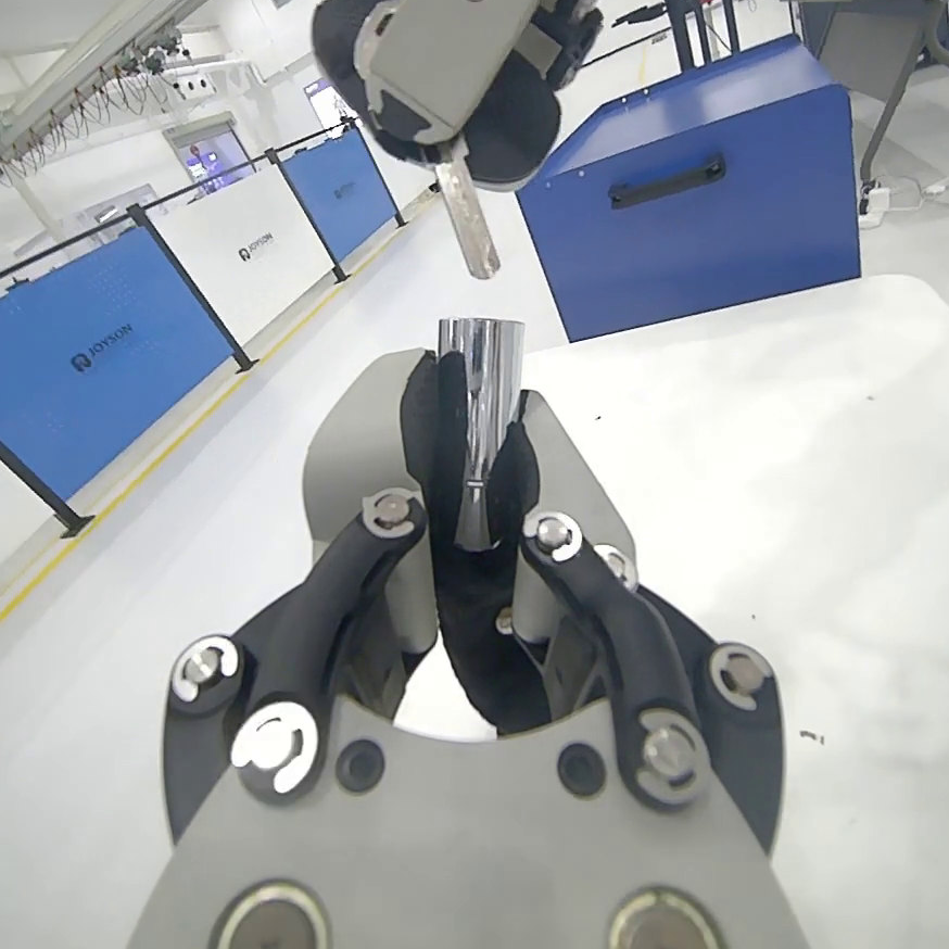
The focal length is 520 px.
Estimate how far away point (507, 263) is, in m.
3.145
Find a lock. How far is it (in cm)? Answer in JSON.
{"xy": [480, 354], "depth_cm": 11.6}
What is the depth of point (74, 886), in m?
1.011
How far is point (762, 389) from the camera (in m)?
0.516
